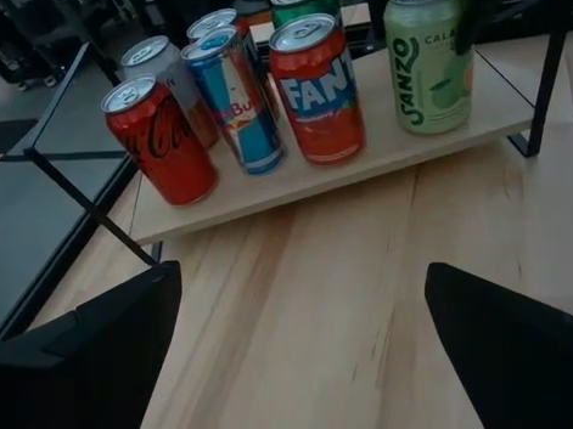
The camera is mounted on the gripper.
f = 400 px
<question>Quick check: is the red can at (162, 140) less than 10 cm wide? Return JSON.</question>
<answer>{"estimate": true}</answer>
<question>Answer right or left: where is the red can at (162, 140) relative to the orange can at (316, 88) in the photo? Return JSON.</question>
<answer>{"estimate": "left"}</answer>
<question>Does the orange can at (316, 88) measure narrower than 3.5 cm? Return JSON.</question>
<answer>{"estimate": false}</answer>
